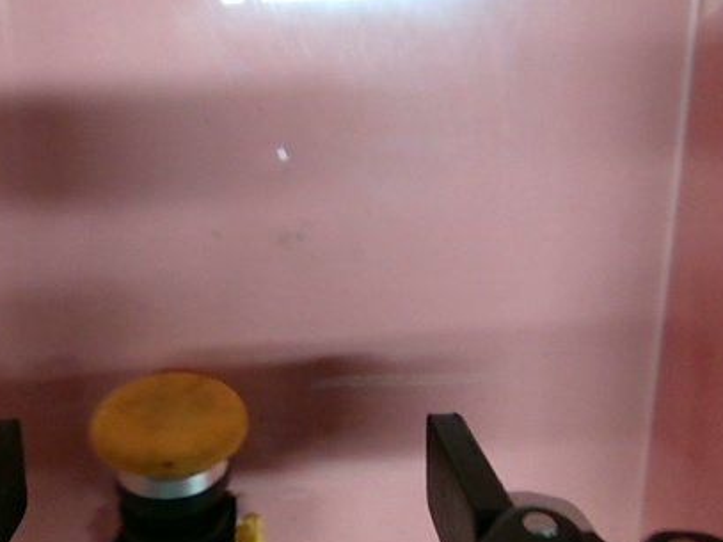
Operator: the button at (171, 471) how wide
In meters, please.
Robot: approx. 0.040 meters
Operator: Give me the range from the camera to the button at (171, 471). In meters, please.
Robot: approx. 0.161 meters
